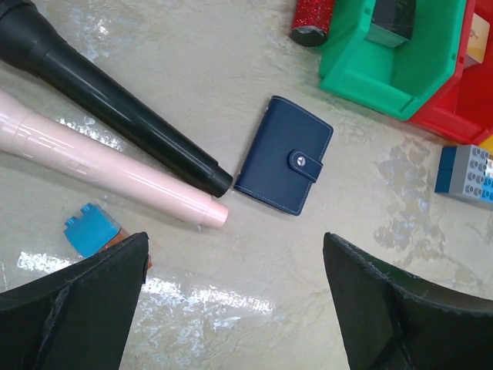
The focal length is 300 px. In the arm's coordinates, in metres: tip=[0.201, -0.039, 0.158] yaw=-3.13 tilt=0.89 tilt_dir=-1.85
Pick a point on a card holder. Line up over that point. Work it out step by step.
Card holder: at (283, 165)
Spot straight below the gripper: (194, 215)
Offset right in the image ≈ 0.091 m
Offset up in the image ≈ 0.046 m
Image right, in the arm's axes = (cos(yaw), sin(yaw)) = (cos(-3.13), sin(-3.13)) = (-1.000, -0.012)
Image up, in the arm's axes = (-sin(yaw), cos(yaw)) = (0.012, -1.000)
Move = offset right · image right + offset up · image up = 0.091 · (-1.000, -0.012) + 0.046 · (0.012, -1.000) = (-0.090, -0.047) m
New position = tip + move = (0.201, -0.039) + (-0.090, -0.047) = (0.111, -0.086) m
Length of the move = √((-0.090)² + (-0.047)²) = 0.102 m
Lined up to begin with (within 0.02 m)? 0.102 ≥ 0.02, so no
